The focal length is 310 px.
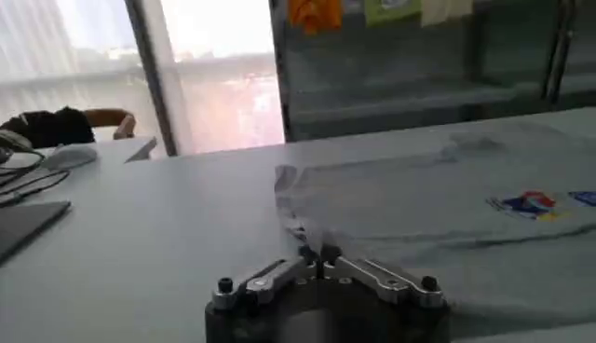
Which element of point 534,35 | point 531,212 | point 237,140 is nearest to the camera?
point 531,212

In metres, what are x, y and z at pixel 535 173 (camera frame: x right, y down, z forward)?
(0.328, -0.002, 0.422)

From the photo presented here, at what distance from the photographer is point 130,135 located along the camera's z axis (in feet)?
4.60

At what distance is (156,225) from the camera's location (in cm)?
39.9

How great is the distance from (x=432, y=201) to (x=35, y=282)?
45.2cm

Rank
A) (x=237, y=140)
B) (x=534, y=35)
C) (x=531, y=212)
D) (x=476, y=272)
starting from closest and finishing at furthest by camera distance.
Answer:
(x=476, y=272) < (x=531, y=212) < (x=534, y=35) < (x=237, y=140)

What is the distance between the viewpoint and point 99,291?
0.966 ft

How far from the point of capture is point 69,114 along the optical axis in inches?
59.31

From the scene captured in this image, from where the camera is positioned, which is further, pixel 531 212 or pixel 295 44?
pixel 295 44

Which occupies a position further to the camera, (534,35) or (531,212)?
(534,35)

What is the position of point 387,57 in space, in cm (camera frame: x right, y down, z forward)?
(42.8, -56.9, 147.5)

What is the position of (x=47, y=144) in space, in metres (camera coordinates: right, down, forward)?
(-1.192, -0.149, 1.446)

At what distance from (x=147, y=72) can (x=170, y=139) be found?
0.38 metres

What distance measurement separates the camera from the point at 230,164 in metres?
0.58

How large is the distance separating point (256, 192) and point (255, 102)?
1352 mm

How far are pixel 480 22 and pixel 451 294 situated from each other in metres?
1.55

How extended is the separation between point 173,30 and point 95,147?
106.2 cm

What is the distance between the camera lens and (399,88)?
1401 millimetres

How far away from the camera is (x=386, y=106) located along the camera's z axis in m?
1.17

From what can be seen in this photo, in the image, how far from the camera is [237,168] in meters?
0.55

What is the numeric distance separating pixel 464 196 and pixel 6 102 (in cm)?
233.9

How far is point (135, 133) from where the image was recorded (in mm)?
1818

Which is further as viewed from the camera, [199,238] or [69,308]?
[199,238]
